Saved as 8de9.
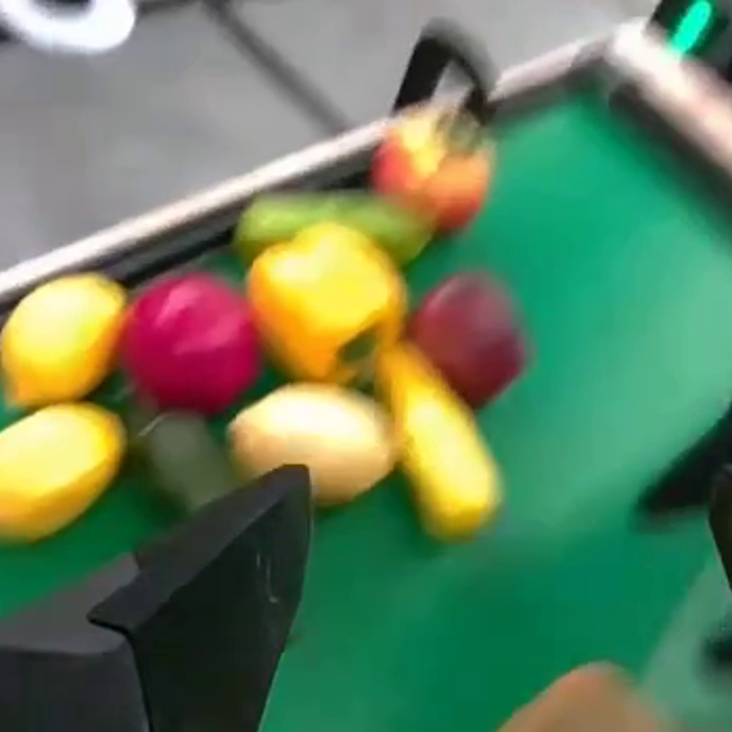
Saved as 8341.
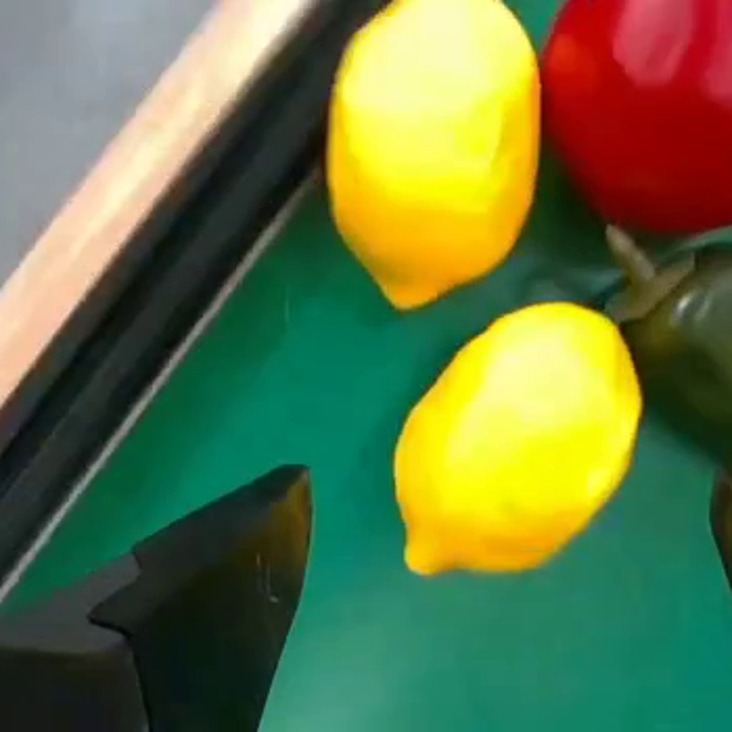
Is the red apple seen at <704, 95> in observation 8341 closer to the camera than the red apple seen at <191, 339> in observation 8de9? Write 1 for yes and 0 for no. 1
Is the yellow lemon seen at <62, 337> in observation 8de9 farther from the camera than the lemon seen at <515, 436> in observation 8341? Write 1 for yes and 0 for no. 1
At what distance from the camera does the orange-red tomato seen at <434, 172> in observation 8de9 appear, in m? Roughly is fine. 0.45
